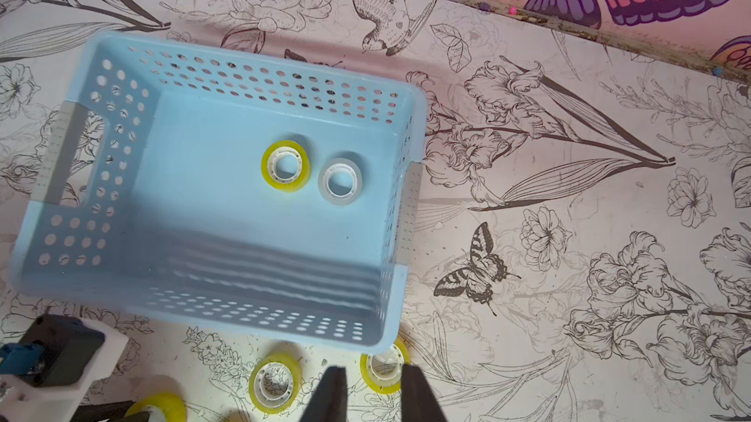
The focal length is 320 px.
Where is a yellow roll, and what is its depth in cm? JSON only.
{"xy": [270, 397], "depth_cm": 29.4}
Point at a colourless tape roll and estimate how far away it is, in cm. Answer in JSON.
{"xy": [341, 175], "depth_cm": 34.4}
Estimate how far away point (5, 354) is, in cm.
18.9
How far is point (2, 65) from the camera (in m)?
0.358
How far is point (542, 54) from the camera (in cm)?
38.5
